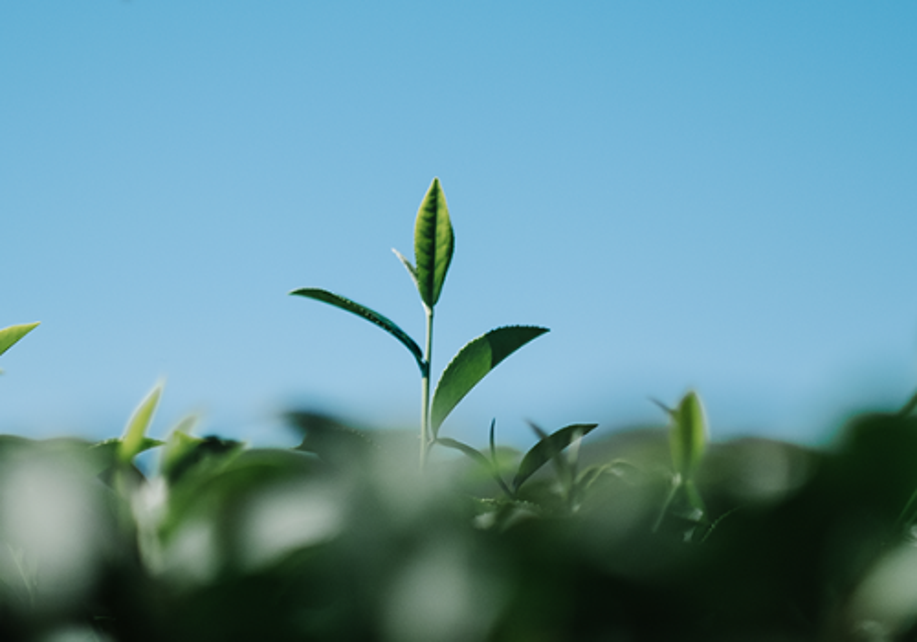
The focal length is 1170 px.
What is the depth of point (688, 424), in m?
0.32
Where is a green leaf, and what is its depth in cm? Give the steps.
Location: (365, 316)
Edge pixels: (299, 288), (422, 353)
Size in pixels = √((422 − 299)² + (353 − 288)²) = 139 px
Actual size ≈ 4.4 cm
Depth = focal length × actual size ÷ size in pixels = 1170 × 4.4 ÷ 139 = 37.0 cm
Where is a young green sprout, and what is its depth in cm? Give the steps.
Location: (430, 296)
Edge pixels: (422, 464), (430, 186)
Size in pixels = √((430 − 422)² + (464 − 186)²) = 278 px
Actual size ≈ 8.7 cm
Depth = focal length × actual size ÷ size in pixels = 1170 × 8.7 ÷ 278 = 36.6 cm
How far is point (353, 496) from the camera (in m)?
0.29
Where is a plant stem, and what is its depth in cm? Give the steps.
Location: (426, 393)
Edge pixels: (422, 470), (428, 307)
Size in pixels = √((428 − 422)² + (470 − 307)²) = 163 px
Actual size ≈ 4.9 cm
Depth = focal length × actual size ÷ size in pixels = 1170 × 4.9 ÷ 163 = 35.2 cm
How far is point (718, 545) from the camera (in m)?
0.29
